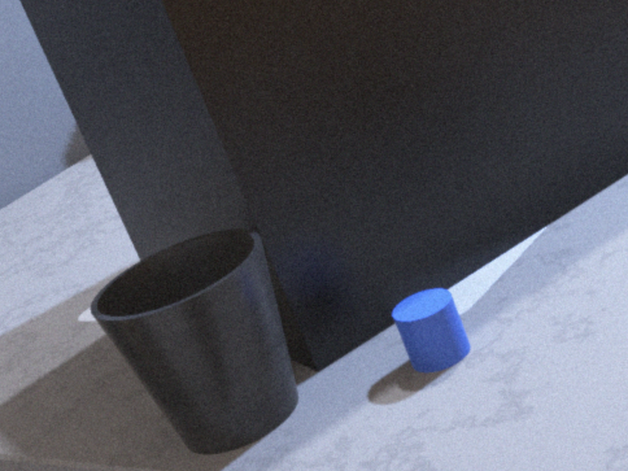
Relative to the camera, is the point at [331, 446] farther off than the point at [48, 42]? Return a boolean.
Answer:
false
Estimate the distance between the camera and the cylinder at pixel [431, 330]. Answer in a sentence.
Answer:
The estimated depth of the cylinder at pixel [431, 330] from the camera is 506mm.
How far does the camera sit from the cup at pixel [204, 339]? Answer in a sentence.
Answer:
In this image, the depth of the cup at pixel [204, 339] is roughly 491mm.
